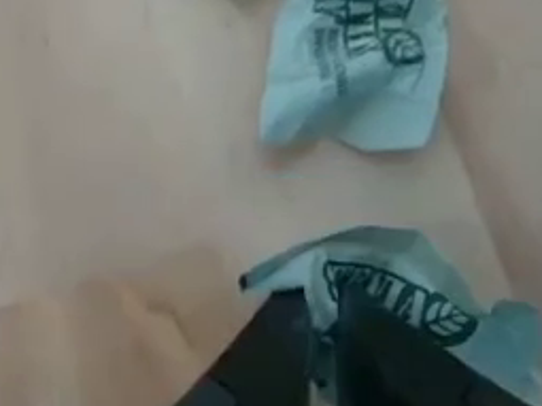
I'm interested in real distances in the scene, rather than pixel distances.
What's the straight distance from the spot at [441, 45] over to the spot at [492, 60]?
1.1 cm
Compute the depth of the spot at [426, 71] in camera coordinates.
11.4 cm
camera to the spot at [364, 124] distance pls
11.3 cm
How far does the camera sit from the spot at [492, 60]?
12.0 cm
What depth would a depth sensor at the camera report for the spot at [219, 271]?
11.3 cm
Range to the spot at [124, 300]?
11.2 cm
